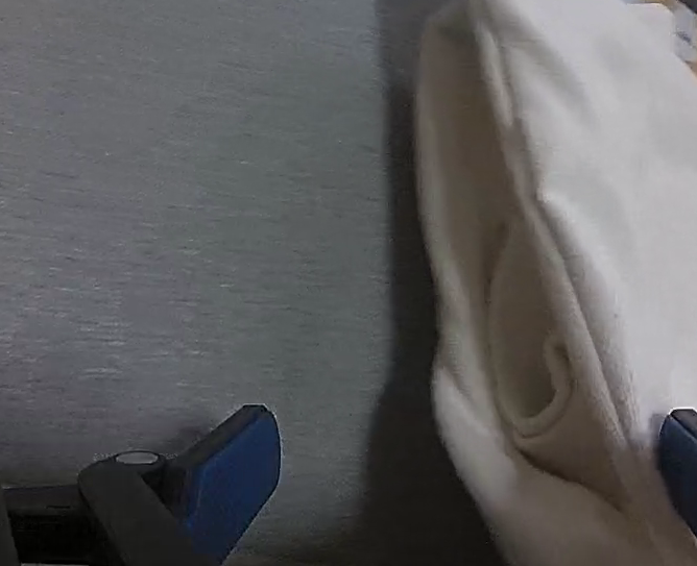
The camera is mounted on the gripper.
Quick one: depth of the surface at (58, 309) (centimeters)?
18.2 cm
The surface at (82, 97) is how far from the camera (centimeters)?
19.1 cm
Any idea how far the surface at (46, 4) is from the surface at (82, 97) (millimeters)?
28 mm
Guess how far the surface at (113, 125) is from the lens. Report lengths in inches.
7.7 in
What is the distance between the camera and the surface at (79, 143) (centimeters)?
19.0 cm
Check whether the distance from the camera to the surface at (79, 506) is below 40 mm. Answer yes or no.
No
